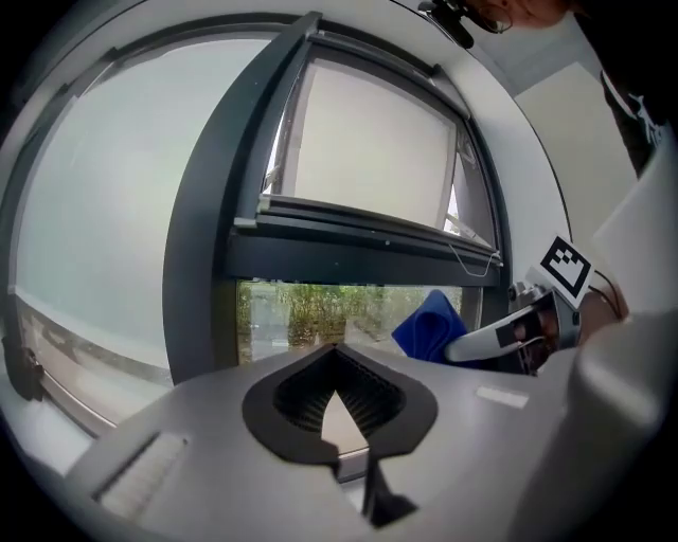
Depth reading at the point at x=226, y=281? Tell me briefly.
I'd say 0.223 m.
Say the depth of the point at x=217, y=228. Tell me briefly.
The camera is 0.181 m from the point at x=217, y=228.
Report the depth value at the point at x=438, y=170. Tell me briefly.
Approximately 0.628 m.
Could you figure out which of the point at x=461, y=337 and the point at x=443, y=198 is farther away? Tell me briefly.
It would be the point at x=443, y=198.
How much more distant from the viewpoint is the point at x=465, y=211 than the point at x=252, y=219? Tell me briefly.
Looks like 0.402 m.
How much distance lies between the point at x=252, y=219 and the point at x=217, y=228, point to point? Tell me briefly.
About 0.051 m apart.
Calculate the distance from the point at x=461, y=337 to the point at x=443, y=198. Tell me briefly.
roughly 0.807 m
